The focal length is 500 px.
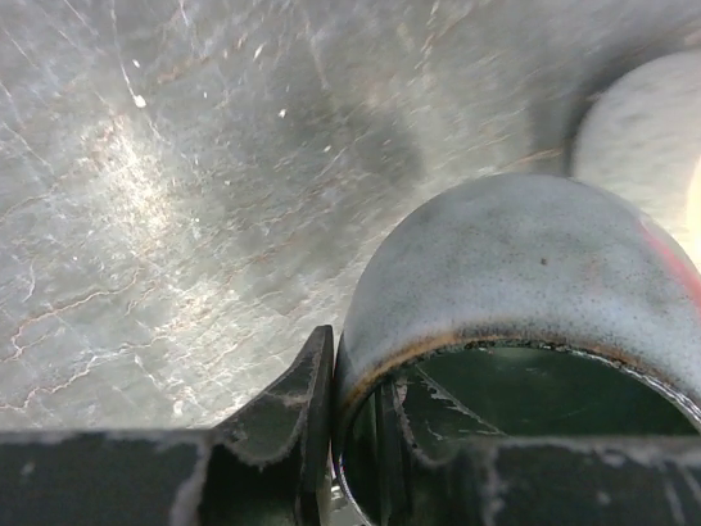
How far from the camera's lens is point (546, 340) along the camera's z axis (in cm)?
8.3

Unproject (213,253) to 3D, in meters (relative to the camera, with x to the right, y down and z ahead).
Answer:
(-0.066, -0.005, 0.245)

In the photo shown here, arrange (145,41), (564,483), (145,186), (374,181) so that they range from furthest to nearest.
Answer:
(374,181) → (145,186) → (145,41) → (564,483)

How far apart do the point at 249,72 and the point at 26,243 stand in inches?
4.96

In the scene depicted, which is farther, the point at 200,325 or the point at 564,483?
the point at 200,325

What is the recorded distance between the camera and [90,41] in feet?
0.67

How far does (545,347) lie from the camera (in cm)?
8.4

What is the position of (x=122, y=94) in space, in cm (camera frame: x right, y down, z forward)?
(-9.6, -7.1, 21.4)

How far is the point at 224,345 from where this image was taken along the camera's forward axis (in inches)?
10.38

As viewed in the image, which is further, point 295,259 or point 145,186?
point 295,259

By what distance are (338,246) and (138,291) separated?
0.10 meters

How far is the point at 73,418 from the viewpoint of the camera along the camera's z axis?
26.2 cm

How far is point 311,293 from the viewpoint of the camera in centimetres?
26.3

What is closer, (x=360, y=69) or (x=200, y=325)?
(x=360, y=69)

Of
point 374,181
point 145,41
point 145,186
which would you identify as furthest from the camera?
point 374,181

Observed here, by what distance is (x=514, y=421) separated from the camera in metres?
0.14

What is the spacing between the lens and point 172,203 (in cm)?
23.3

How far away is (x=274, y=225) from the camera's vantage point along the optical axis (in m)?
0.25

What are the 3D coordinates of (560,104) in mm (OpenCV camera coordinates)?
(107, -81, 253)

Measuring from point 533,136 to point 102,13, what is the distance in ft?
0.67

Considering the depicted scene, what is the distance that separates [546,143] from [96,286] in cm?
23.6

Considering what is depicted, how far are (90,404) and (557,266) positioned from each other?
0.25 m

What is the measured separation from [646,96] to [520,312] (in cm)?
17.5
